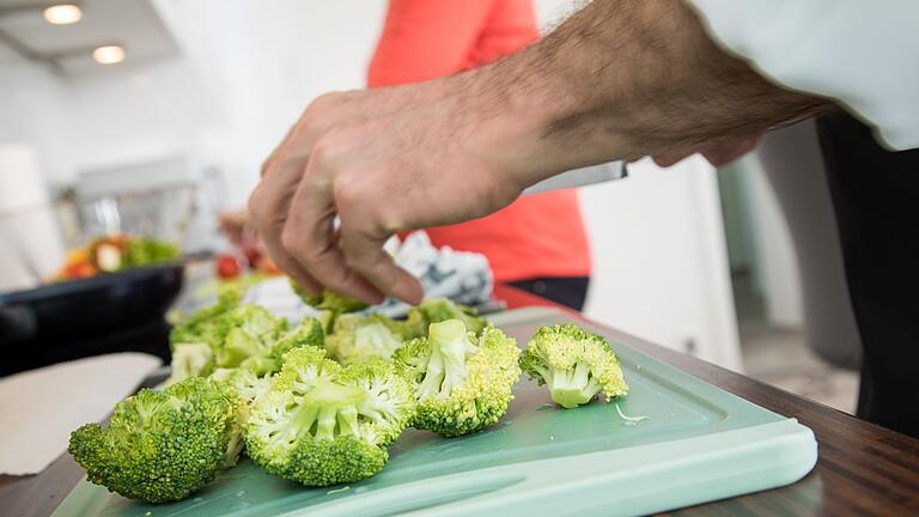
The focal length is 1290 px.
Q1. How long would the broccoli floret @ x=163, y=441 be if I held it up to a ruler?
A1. 0.060 meters or so.

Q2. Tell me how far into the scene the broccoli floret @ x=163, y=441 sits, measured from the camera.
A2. About 0.469 meters from the camera.

